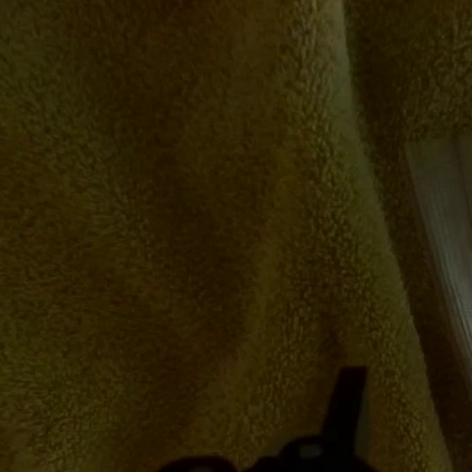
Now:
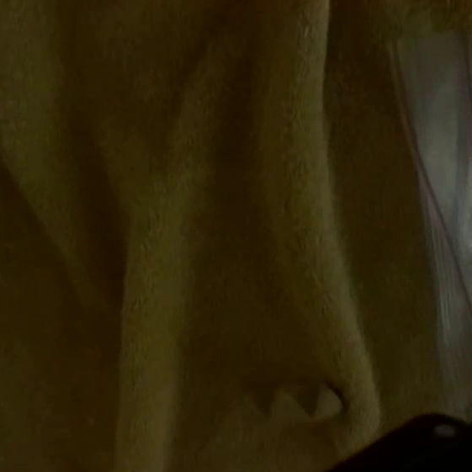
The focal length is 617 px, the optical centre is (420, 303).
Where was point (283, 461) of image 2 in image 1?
out of view
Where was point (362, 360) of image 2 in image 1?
out of view
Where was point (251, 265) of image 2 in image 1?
out of view
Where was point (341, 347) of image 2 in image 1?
out of view
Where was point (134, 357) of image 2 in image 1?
out of view
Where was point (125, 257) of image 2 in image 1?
out of view
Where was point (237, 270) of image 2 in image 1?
out of view
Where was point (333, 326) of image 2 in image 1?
out of view
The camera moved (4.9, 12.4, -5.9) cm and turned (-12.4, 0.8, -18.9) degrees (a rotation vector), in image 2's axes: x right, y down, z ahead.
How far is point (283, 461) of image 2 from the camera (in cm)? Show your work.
In image 1: out of view, so can't triangulate
Depth by eye ~ 43.6 cm
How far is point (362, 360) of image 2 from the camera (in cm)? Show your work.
In image 1: out of view, so can't triangulate
Depth by eye ~ 39.5 cm
